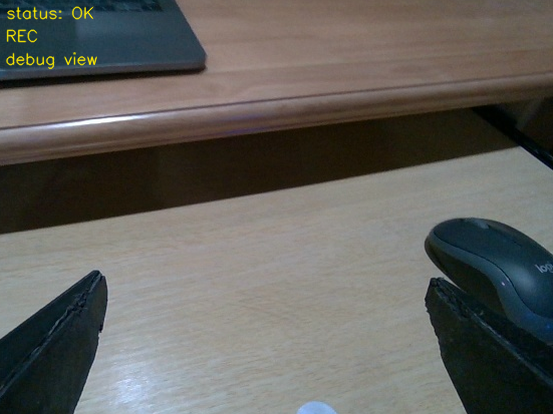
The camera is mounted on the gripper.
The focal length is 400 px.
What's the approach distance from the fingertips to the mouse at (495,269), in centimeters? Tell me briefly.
11.2 cm ahead.
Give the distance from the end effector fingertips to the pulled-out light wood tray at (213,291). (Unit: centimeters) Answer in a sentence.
It measures 15.3 cm.
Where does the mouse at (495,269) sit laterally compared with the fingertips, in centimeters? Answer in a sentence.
I'd say 15.2 cm to the right.
